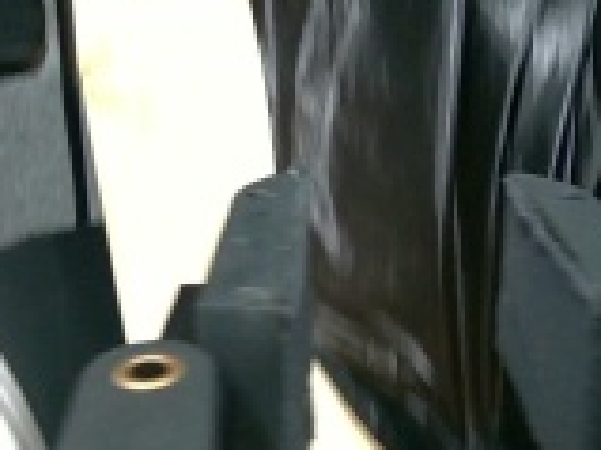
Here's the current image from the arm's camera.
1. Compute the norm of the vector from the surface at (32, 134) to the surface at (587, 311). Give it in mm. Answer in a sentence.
In the real scene, the surface at (32, 134) and the surface at (587, 311) are separated by 1431 mm, point to point.
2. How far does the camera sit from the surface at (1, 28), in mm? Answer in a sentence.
In this image, the depth of the surface at (1, 28) is roughly 510 mm.
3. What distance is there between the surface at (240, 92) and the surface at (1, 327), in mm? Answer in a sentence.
The actual distance between the surface at (240, 92) and the surface at (1, 327) is close to 213 mm.
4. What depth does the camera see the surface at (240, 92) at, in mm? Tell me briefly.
The camera depth at the surface at (240, 92) is 559 mm.
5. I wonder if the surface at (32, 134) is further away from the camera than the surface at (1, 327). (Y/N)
Y
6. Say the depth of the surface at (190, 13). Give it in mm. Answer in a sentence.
Along the camera's viewing axis, the surface at (190, 13) is 618 mm out.
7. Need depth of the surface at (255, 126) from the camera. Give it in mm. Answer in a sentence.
In camera coordinates, the surface at (255, 126) has a depth of 538 mm.
